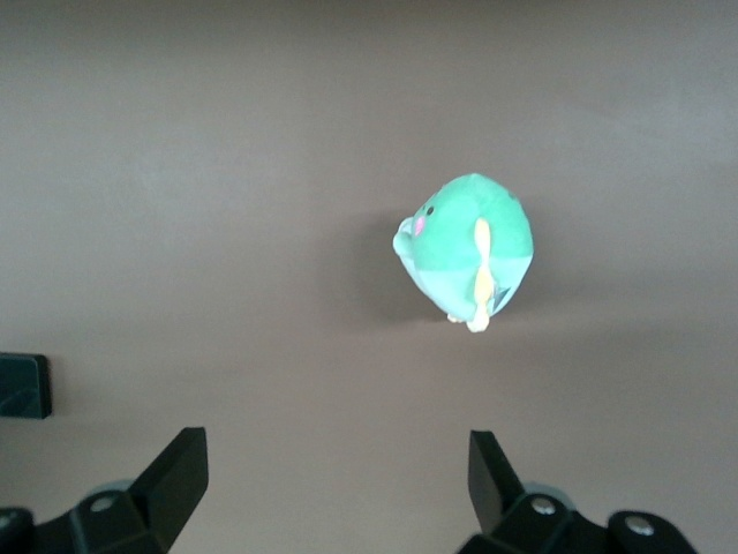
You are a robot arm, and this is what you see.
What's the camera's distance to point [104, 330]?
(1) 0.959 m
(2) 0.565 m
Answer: 2
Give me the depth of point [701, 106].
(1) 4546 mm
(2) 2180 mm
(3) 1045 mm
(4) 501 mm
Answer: 4
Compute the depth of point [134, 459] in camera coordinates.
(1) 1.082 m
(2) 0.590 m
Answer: 2
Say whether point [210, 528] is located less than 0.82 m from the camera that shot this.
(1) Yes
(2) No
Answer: 1
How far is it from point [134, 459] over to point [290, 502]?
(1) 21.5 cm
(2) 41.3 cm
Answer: 1
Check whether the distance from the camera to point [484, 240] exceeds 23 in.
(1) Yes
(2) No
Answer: 2
